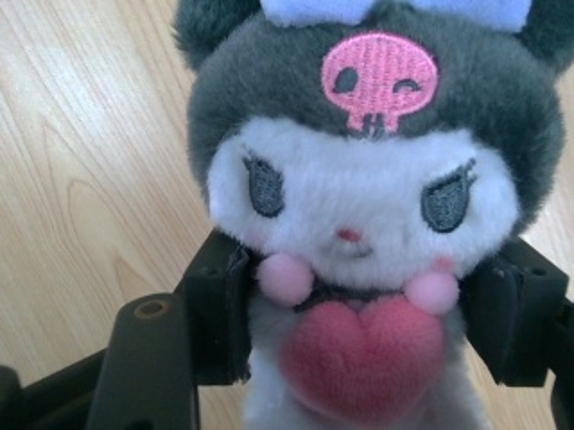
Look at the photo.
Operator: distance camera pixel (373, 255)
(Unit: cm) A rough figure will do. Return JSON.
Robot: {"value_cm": 7}
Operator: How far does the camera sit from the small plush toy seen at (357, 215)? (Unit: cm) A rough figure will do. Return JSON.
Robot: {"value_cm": 7}
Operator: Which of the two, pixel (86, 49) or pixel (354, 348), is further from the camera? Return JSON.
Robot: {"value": "pixel (86, 49)"}
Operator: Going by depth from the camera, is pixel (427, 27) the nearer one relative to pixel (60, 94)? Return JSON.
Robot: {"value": true}
